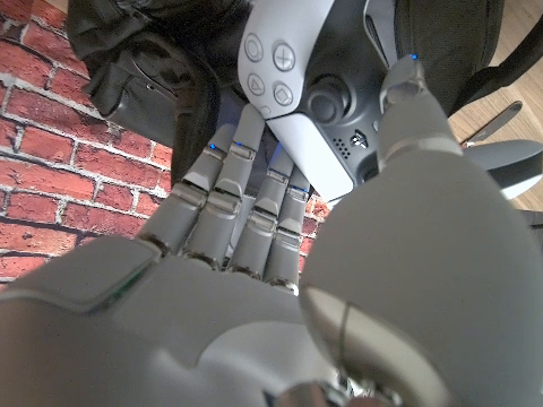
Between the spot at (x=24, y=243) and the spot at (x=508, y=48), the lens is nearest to the spot at (x=508, y=48).
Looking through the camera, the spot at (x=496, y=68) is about 20.7 centimetres away.
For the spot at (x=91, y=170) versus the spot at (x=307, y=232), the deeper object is the spot at (x=307, y=232).
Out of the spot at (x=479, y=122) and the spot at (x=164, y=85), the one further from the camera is the spot at (x=479, y=122).
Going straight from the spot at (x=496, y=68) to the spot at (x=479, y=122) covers 21.7 centimetres.
